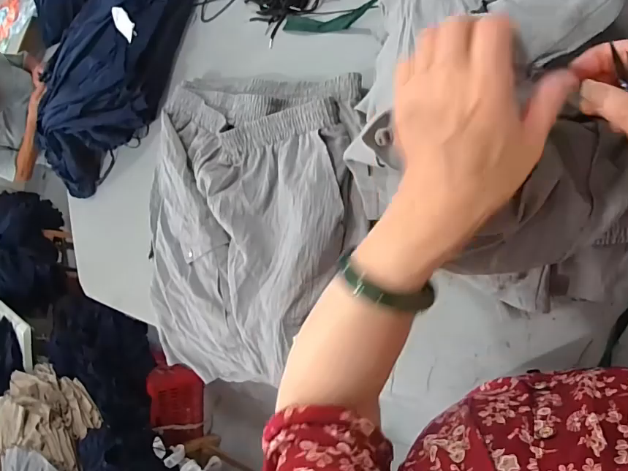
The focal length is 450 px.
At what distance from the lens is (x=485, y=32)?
213 millimetres

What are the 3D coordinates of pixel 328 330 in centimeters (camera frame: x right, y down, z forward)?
(0.8, 6.4, 29.9)

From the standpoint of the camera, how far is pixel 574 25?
0.221 m

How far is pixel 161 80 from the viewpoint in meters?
0.918

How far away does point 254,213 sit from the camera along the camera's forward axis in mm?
673

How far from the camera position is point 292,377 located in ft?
1.061

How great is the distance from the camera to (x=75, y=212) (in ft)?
3.703

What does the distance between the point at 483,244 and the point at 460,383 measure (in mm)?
244

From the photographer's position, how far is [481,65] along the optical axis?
213 mm

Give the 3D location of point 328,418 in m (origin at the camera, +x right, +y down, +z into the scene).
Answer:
(0.004, 0.123, 0.290)

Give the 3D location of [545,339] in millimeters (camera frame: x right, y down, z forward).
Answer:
(259, 123, 454)

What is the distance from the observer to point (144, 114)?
0.915 meters

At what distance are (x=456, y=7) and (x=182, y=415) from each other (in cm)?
177.6

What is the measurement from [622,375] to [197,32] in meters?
1.003

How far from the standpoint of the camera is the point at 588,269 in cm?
38.8

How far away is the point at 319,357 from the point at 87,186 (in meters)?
0.988
